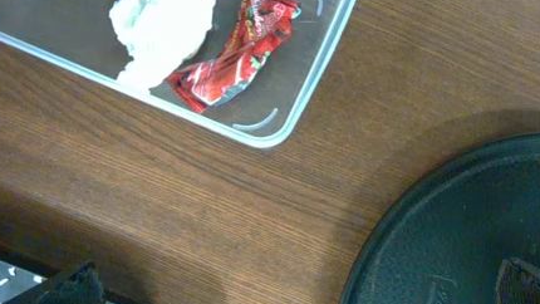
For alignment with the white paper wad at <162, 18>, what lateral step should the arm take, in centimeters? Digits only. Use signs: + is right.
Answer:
-10.6
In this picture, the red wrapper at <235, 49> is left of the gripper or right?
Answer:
left
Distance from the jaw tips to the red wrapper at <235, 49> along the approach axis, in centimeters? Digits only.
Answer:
23.3
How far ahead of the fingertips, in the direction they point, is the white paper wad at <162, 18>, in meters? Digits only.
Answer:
0.245
